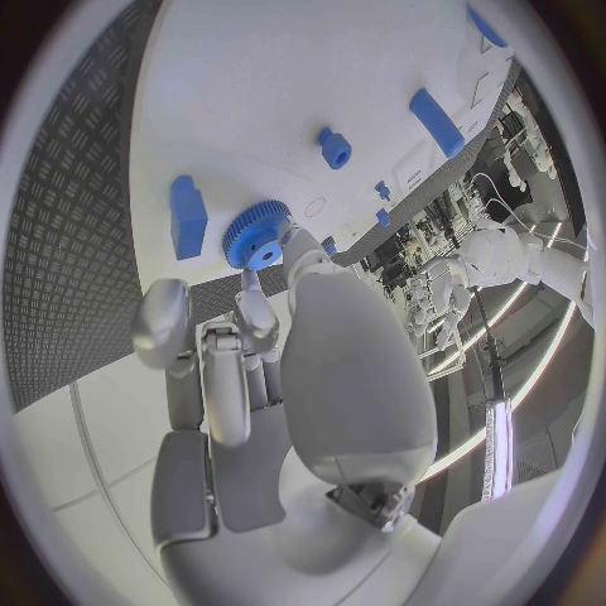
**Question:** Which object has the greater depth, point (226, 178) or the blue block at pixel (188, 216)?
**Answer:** point (226, 178)

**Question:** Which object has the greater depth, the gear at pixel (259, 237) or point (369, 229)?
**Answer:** point (369, 229)

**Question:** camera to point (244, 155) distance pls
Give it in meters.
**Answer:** 0.066 m

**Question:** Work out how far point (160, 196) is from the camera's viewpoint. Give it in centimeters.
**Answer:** 5.9 cm

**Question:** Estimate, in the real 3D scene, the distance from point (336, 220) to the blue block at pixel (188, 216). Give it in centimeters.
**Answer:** 19.1 cm

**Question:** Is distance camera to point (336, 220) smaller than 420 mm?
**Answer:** yes

